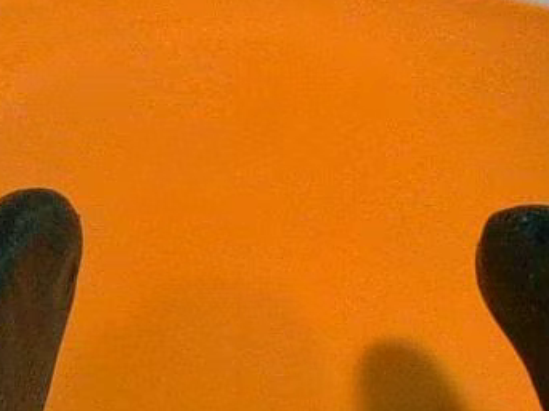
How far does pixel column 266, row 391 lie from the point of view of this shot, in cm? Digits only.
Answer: 11.4
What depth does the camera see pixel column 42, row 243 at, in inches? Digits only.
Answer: 3.2
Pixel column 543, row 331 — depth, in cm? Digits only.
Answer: 8.8
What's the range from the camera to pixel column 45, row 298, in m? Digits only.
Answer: 0.083
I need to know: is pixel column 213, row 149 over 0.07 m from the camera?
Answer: yes
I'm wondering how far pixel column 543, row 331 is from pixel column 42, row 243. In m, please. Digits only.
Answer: 0.067
